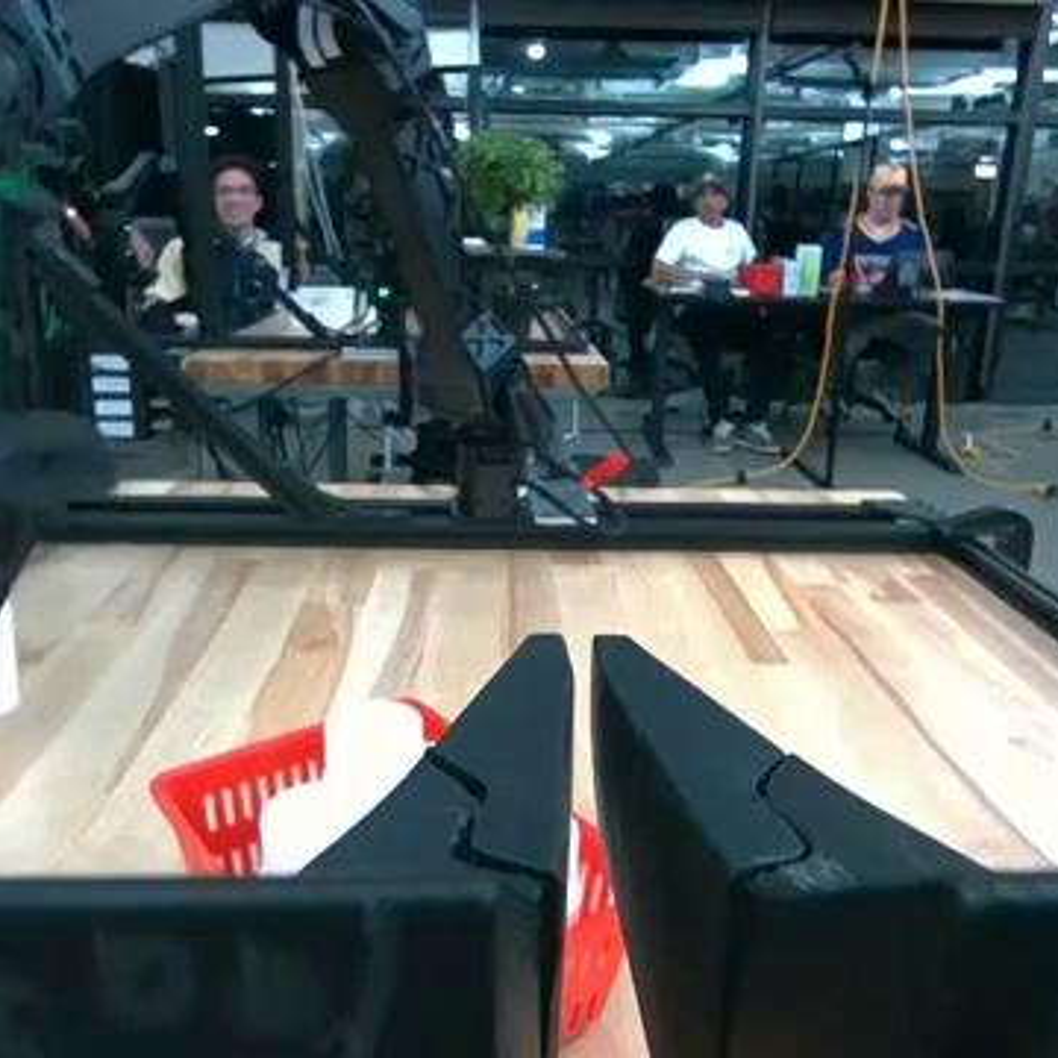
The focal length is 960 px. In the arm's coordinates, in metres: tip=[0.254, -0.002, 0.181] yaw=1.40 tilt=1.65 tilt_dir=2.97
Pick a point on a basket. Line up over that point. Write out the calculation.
Basket: pixel (210, 794)
Spot straight below the gripper: below the image
Offset right in the image ≈ -0.120 m
Offset up in the image ≈ 0.206 m
Image right, in the arm's axes = (cos(yaw), sin(yaw)) = (cos(1.40), sin(1.40)) = (0.170, 0.985)
Image up, in the arm's axes = (-sin(yaw), cos(yaw)) = (-0.985, 0.170)
Move = offset right · image right + offset up · image up = -0.120 · (0.170, 0.985) + 0.206 · (-0.985, 0.170) = (-0.223, -0.083) m
New position = tip + move = (0.254, -0.002) + (-0.223, -0.083) = (0.031, -0.085) m
Distance to move = √((-0.223)² + (-0.083)²) = 0.238 m
Lined up to begin with (within 0.02 m)? 0.238 ≥ 0.02, so no
